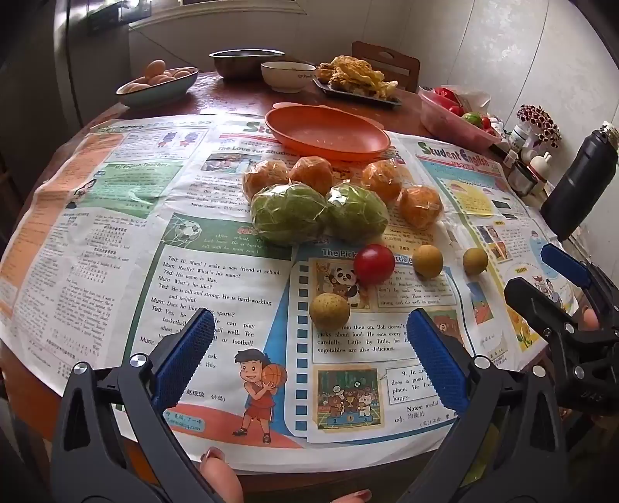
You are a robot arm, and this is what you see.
Camera distance of the orange plate? Use inches. Number only.
12.0
Give your best guess for how wide the red cherry tomato at pixel (375, 262) is. Use inches. Number only.
1.2
Distance of the white bowl at pixel (284, 76) from the lens? Use inches. Number only.
14.5
Please report the distance between the lens and the red cherry tomato at pixel (375, 262). Use inches. Number only.
6.1
